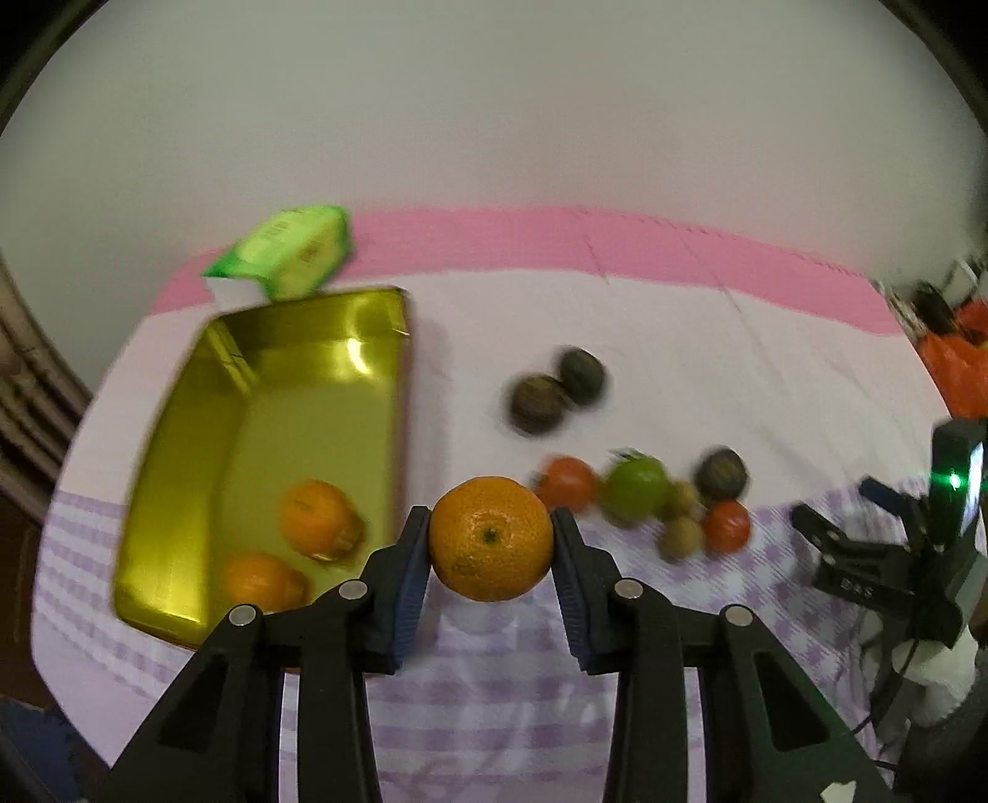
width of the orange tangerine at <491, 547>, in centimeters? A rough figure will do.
3 centimeters.
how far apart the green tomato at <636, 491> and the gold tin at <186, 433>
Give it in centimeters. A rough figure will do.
30 centimeters.
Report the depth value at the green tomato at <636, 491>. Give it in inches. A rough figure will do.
7 inches.
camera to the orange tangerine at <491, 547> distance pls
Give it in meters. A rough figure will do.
0.10 meters.
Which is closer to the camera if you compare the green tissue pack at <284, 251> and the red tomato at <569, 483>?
The red tomato.
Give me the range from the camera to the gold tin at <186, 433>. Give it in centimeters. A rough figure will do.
21 centimeters.
